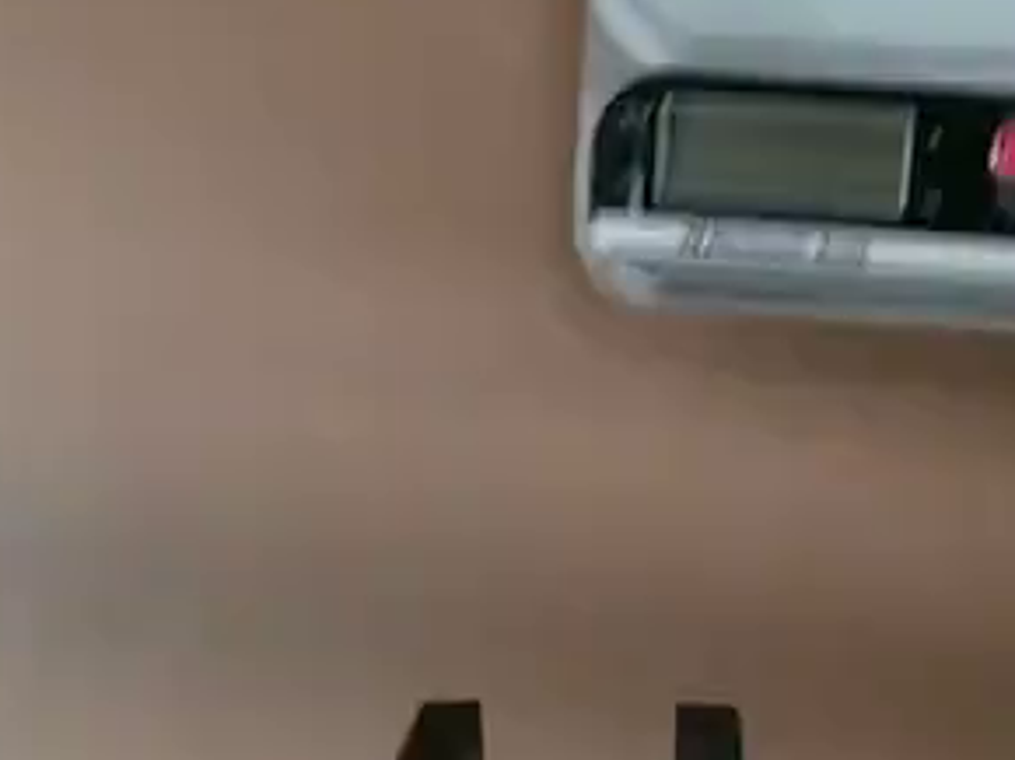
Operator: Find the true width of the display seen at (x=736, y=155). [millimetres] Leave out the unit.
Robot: 25
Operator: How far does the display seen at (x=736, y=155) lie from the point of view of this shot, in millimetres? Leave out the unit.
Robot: 296
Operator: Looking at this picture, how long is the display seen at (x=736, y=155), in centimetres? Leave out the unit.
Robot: 5.4
